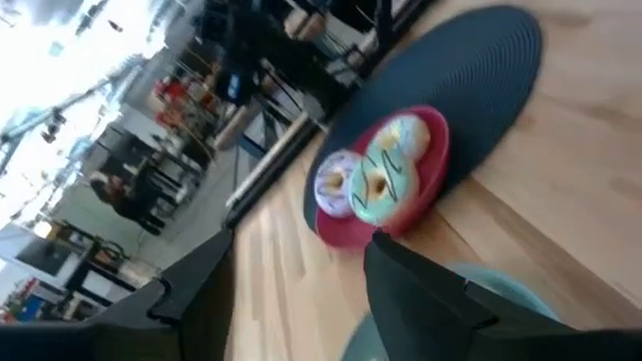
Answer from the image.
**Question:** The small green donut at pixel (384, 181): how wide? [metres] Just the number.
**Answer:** 0.080

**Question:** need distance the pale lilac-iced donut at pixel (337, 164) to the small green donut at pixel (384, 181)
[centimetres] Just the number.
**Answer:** 9.5

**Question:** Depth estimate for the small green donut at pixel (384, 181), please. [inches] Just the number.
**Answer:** 15.9

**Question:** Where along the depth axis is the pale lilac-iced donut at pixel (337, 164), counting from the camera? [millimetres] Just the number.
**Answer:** 490

